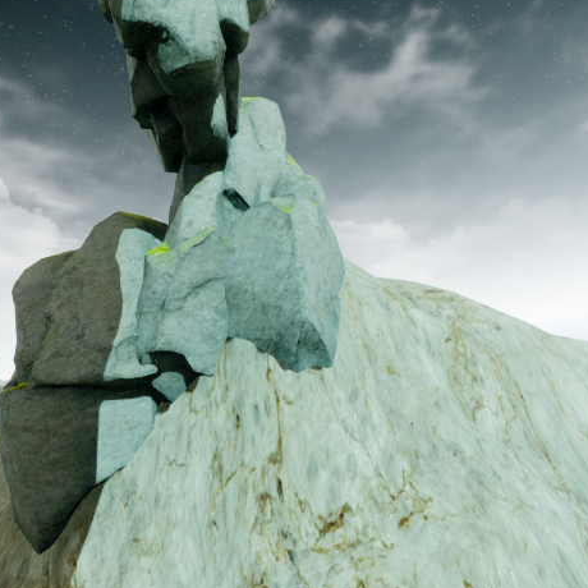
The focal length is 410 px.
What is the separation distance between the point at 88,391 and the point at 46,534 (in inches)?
175

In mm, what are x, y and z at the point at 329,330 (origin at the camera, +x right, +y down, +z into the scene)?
(1313, 1270, 14992)

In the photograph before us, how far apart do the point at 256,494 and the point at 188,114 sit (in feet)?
41.8

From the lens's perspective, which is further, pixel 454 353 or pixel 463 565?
pixel 454 353

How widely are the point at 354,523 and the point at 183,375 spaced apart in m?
7.52

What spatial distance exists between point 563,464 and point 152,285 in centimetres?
1515

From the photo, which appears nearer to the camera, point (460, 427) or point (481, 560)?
point (481, 560)

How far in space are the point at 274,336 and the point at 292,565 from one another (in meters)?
6.56

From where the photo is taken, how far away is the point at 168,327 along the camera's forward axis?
14.4 metres

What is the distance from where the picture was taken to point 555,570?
447 inches

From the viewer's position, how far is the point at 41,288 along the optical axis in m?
16.9

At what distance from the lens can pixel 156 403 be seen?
16051 millimetres

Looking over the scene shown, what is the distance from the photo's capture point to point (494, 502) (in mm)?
12172

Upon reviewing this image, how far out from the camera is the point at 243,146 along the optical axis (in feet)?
52.6

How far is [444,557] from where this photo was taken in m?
11.4

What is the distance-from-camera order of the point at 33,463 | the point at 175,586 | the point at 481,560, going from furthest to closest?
the point at 33,463 → the point at 175,586 → the point at 481,560

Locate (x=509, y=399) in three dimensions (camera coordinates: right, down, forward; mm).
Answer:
(7727, 3724, 14583)

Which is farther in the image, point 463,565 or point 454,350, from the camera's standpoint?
point 454,350

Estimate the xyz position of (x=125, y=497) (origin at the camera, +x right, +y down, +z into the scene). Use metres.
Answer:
(-5.55, 6.71, 14.71)

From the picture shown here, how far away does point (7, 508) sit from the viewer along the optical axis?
632 inches

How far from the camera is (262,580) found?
12031 millimetres

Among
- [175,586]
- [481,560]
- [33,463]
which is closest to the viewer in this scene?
[481,560]

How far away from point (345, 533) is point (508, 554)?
4.38 metres
